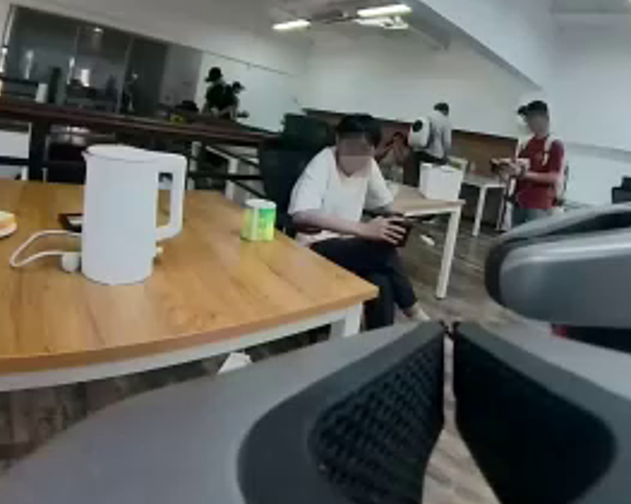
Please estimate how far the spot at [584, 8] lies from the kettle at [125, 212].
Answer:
16.4 feet.
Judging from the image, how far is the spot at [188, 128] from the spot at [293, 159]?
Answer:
1.7 feet.
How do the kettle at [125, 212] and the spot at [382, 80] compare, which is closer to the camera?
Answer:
The kettle at [125, 212].
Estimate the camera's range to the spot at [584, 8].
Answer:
9.4 feet.
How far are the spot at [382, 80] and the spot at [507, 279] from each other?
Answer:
20.8 feet.
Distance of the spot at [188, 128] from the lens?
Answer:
5.6 feet.
